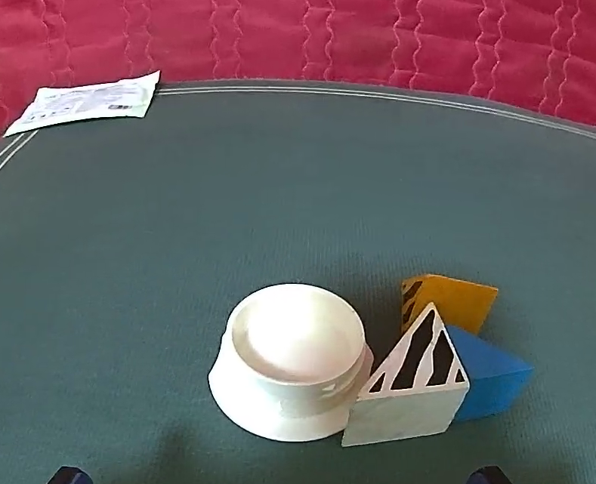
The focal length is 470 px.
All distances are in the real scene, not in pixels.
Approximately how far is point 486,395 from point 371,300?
0.077 meters

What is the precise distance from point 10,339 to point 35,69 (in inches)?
17.02

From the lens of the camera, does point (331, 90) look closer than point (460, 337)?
No

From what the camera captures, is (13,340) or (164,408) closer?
(164,408)

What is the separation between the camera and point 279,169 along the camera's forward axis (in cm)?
31.5

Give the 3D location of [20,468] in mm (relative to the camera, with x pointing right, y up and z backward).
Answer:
(-103, -78, -134)

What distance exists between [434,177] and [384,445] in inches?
8.53

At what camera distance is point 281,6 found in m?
0.468

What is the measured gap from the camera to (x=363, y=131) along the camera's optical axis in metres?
0.379

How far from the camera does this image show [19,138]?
0.377m

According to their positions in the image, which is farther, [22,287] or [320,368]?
[22,287]

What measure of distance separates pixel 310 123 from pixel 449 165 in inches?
4.69

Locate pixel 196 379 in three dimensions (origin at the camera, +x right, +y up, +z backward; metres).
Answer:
(-0.040, -0.053, -0.173)

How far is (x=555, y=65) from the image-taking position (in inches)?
19.49

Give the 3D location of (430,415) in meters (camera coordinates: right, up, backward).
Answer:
(0.046, -0.057, -0.146)

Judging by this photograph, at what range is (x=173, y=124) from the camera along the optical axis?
1.247 feet

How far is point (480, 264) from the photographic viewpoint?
24.3 centimetres

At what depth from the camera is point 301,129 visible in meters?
0.373

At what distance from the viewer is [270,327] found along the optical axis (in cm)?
16.5

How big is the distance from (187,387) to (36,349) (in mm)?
76

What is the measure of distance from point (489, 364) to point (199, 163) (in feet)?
0.786

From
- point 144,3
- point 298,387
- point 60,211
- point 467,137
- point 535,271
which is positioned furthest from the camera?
point 144,3

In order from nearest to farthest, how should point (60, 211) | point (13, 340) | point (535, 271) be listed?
point (13, 340), point (535, 271), point (60, 211)
